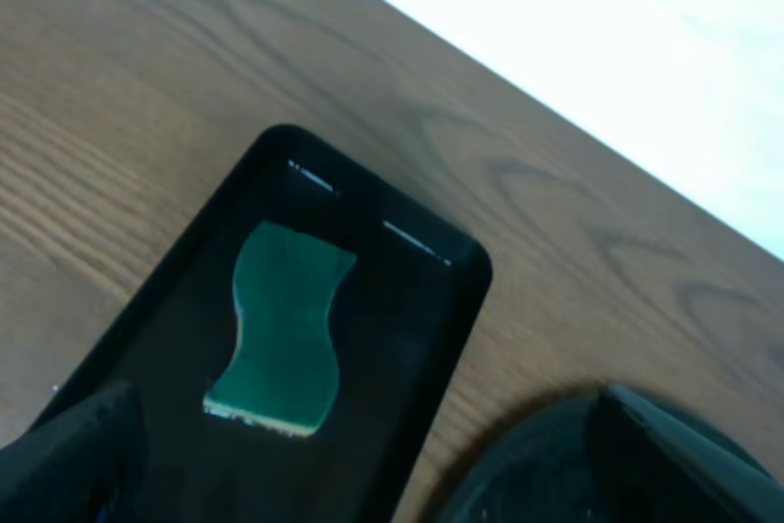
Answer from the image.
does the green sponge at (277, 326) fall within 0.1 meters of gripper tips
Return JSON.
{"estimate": false}
